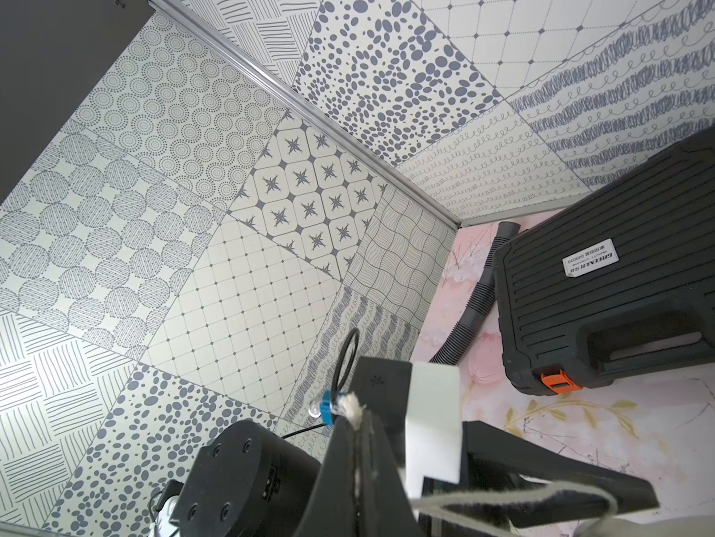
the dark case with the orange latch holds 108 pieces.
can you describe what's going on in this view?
a dark case with an orange latch sits on a pink flowery surface, with a ribbed hose next to it. patterned grey and white panels cover the area behind, and black and white gripper parts with a pale cord show at the bottom.

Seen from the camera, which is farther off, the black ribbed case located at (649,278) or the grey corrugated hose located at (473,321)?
The grey corrugated hose is farther.

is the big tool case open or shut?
the case is shut.

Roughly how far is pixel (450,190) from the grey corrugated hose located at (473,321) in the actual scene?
They're about 360 millimetres apart.

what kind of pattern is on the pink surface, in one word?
floral

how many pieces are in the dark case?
the dark case holds 108 pieces.

